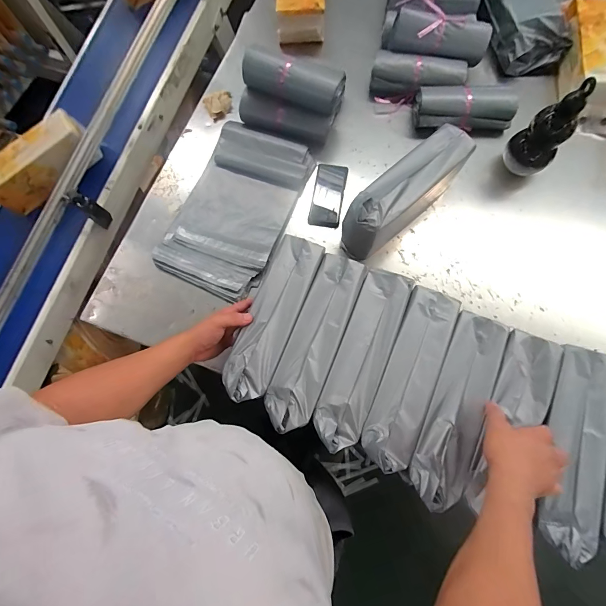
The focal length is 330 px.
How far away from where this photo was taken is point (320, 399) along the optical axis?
554mm

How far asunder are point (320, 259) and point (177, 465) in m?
0.432

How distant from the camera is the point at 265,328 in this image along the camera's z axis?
579 mm

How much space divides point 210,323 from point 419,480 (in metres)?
0.428

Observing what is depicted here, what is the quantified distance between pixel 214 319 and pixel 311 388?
210 millimetres

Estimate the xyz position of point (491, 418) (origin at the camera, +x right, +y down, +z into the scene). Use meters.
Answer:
(0.283, 0.174, 0.489)

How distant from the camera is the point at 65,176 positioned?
37.69 inches

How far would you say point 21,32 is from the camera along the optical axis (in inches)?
63.64

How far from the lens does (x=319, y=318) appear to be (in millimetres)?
589

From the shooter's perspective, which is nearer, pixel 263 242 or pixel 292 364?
pixel 292 364

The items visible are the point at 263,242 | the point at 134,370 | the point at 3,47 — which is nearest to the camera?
the point at 134,370

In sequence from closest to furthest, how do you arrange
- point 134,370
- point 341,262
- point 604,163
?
point 134,370
point 341,262
point 604,163

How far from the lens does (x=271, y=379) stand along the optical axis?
22.28 inches

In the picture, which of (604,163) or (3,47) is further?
(3,47)

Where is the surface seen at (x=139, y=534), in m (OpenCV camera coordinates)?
(-0.103, 0.146, 0.204)

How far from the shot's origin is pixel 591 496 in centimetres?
49.9

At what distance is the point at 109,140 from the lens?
1.027 meters

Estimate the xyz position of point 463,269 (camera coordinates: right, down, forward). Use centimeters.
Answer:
(37.4, -7.9, 76.1)

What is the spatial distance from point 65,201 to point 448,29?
112.3 cm

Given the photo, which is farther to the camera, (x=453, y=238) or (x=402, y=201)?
(x=453, y=238)

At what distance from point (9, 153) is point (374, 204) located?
3.398 feet

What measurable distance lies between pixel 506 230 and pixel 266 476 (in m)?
0.800

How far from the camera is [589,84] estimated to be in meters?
0.621
